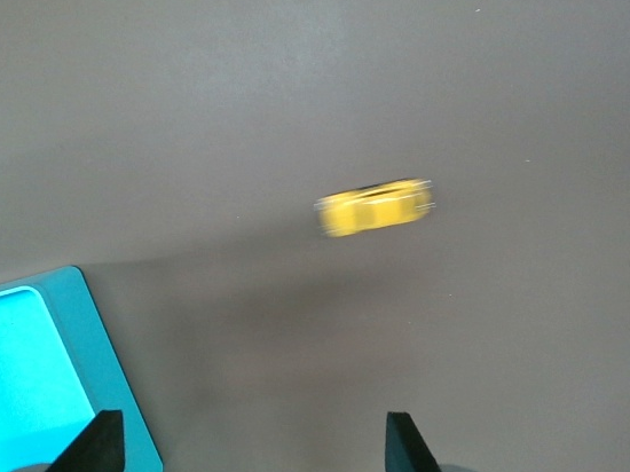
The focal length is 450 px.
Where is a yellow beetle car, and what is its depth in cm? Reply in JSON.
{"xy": [371, 207], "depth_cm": 49.7}
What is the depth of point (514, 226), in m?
0.504
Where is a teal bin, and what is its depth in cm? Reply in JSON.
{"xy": [18, 368], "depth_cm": 54.9}
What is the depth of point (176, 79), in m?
0.462
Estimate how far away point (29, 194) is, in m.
0.495
